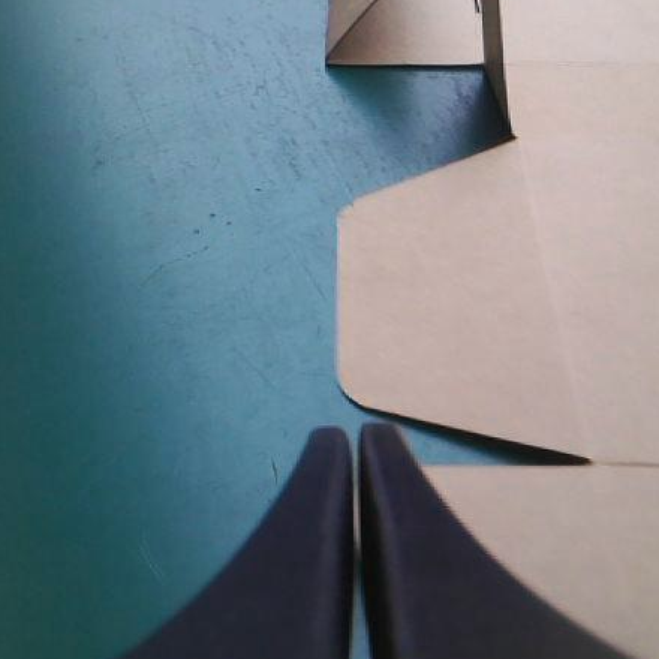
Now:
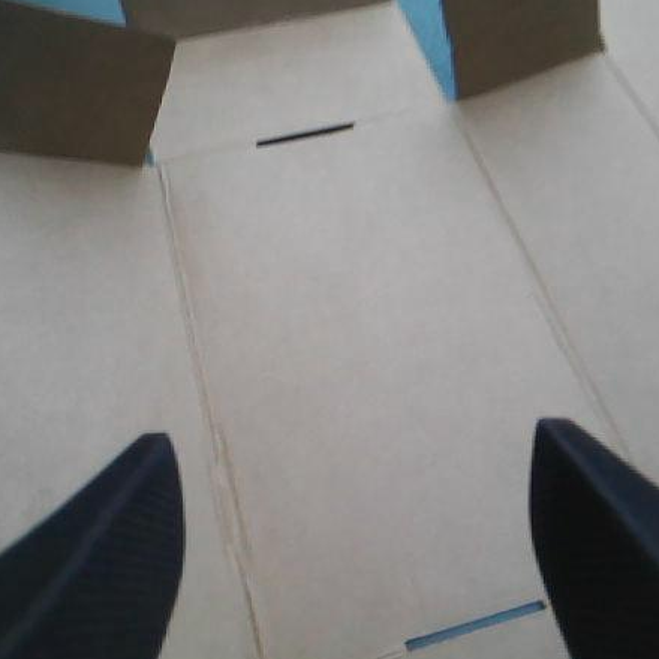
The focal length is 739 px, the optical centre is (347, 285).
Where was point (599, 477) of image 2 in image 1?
on the gripper
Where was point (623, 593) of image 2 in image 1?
on the gripper
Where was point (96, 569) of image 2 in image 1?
on the gripper
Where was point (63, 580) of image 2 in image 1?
on the gripper
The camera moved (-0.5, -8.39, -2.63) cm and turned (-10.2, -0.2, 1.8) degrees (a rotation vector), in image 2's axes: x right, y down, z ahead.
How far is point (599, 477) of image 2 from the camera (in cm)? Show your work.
In image 1: it moves with the camera, so can't triangulate
Estimated depth: about 9.6 cm
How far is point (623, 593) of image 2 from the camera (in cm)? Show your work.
In image 1: it moves with the camera, so can't triangulate
Estimated depth: about 8.5 cm
